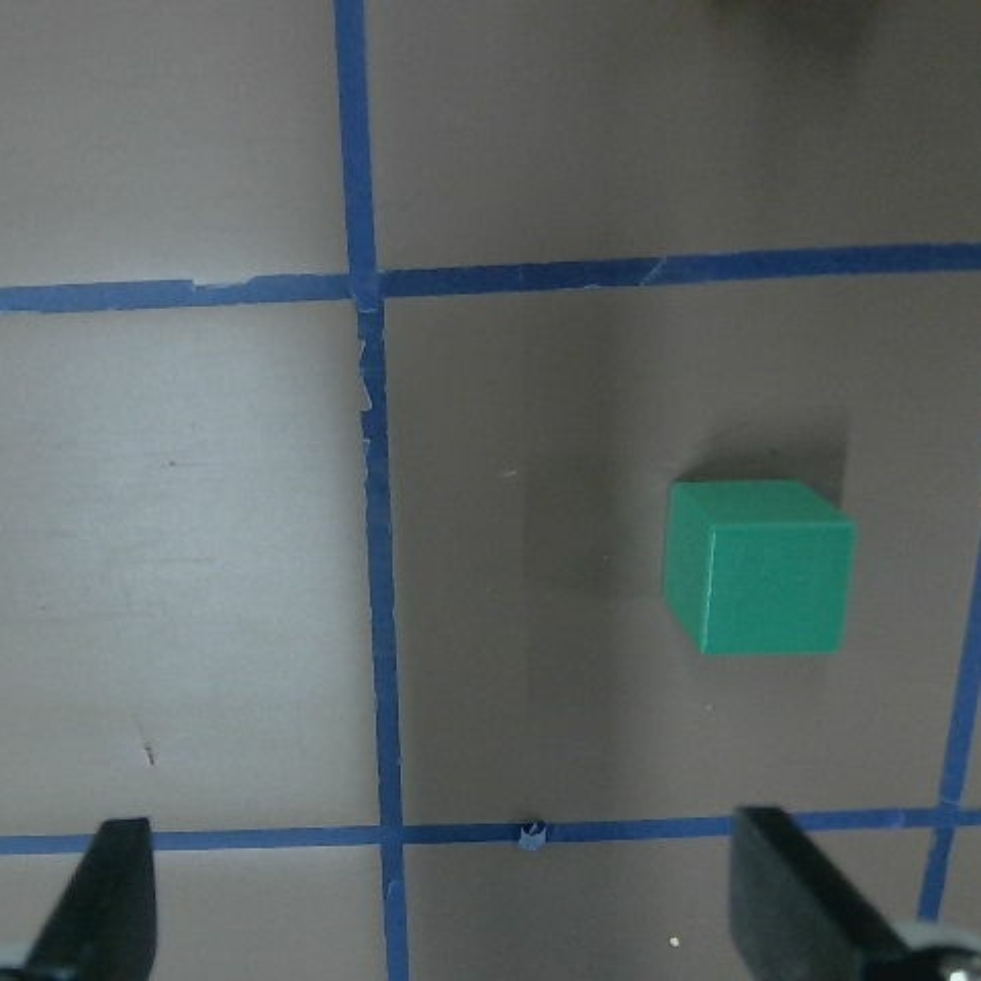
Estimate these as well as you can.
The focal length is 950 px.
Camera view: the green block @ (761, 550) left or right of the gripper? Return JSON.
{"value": "right"}
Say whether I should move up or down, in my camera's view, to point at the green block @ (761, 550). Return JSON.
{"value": "up"}
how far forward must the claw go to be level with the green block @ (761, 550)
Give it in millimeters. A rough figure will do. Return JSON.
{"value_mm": 165}
